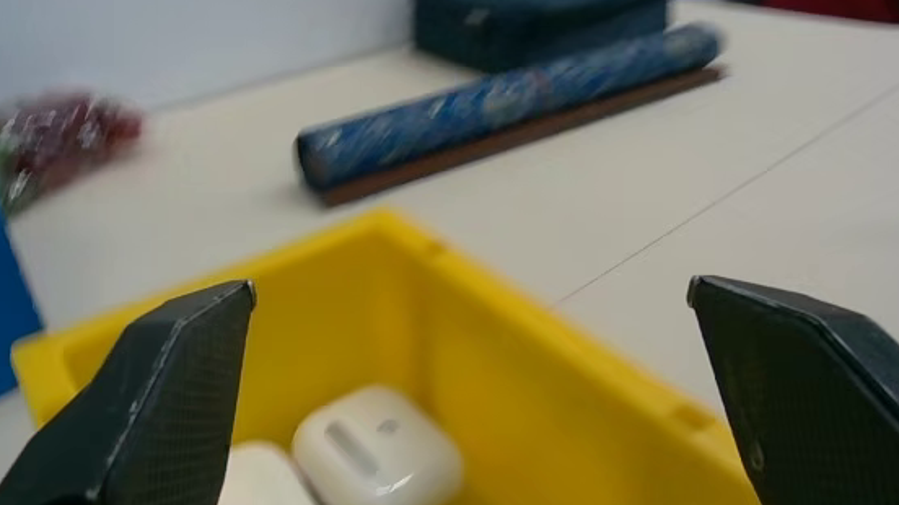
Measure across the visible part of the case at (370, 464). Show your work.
True size ≈ 4.3 cm
Endpoints: (325, 501), (429, 419)
Size in the image = √((429 - 325)² + (501 - 419)²) = 132 px
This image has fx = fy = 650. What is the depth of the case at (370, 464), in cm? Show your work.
Depth = focal length × true size / size in the image = 650 × 4.3 / 132 = 21.2 cm
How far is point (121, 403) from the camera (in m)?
0.063
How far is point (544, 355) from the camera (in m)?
0.171
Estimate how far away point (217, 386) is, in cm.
8.3
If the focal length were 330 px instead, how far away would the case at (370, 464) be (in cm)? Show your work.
Depth = focal length × true size / size in the image = 330 × 4.3 / 132 = 10.8 cm
